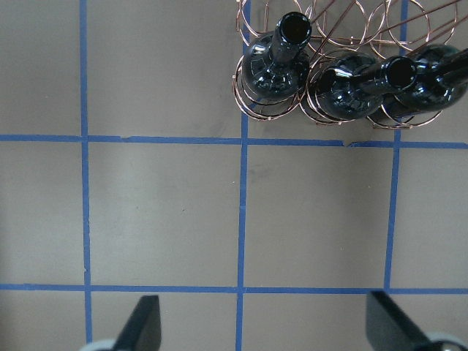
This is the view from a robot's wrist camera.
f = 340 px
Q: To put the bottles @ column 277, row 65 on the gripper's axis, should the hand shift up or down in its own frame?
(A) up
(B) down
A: (A)
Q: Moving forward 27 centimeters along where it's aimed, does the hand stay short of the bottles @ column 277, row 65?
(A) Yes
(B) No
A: (B)
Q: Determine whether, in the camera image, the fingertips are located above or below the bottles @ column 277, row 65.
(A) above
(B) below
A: (B)
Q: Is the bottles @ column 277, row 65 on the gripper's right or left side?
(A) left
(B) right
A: (B)
